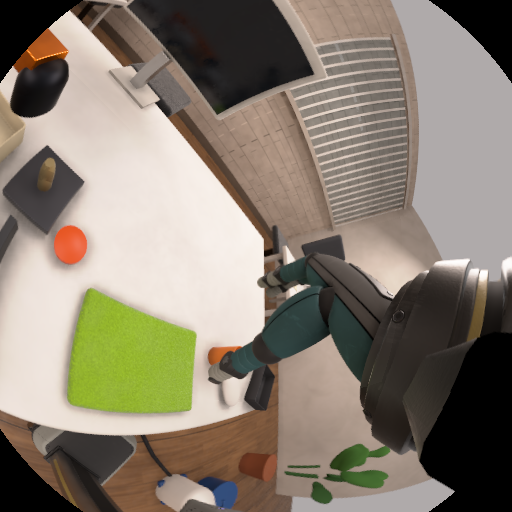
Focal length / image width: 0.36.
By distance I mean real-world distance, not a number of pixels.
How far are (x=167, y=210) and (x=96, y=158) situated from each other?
0.255 m

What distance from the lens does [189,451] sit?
80.5 centimetres

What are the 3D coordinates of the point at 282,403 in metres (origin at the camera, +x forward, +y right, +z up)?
(2.297, 0.422, -2.351)

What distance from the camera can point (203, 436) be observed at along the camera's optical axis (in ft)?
3.268

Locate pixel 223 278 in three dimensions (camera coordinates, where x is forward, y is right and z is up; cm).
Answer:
(66.4, -11.8, -8.1)

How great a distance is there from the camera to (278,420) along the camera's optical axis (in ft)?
7.033

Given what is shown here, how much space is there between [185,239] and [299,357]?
2.830 metres

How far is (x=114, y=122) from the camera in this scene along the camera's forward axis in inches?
12.33

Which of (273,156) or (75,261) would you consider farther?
(273,156)

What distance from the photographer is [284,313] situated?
0.259 ft

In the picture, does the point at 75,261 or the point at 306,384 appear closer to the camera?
the point at 75,261

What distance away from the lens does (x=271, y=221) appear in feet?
11.580

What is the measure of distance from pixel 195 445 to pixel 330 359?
2.212 m

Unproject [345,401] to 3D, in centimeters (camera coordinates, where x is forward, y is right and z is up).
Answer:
(190.7, 130.6, -212.3)

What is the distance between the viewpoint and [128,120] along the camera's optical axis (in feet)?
1.178

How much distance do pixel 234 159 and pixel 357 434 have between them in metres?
4.461

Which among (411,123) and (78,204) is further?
(411,123)

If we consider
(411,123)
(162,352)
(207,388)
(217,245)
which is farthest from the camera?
(411,123)

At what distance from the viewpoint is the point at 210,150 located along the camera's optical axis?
229.4cm

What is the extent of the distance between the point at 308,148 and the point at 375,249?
2.101m

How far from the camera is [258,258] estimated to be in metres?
1.013

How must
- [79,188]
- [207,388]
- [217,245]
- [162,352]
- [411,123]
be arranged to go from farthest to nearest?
[411,123], [217,245], [207,388], [162,352], [79,188]

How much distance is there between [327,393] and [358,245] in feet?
8.544
